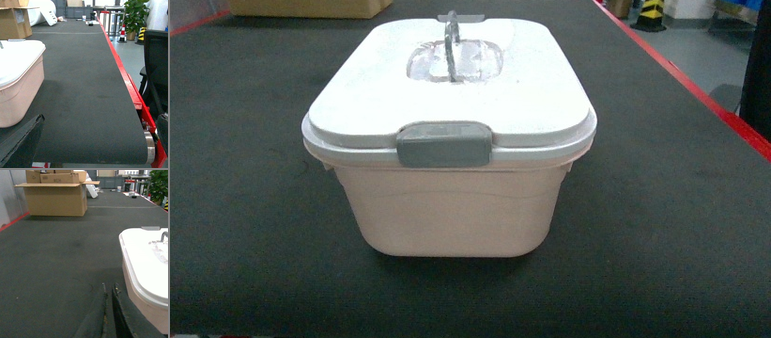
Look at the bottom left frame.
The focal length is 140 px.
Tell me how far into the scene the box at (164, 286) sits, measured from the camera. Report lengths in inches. 9.6 inches from the camera.
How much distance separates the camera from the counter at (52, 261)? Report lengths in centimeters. 62.7 centimeters or so.
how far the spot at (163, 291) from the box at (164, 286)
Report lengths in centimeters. It comes to 1.5 centimeters.
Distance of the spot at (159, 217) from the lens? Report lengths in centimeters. About 111.4 centimeters from the camera.
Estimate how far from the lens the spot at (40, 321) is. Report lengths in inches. The camera is 15.0 inches from the spot at (40, 321).
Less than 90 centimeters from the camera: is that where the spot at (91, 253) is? yes
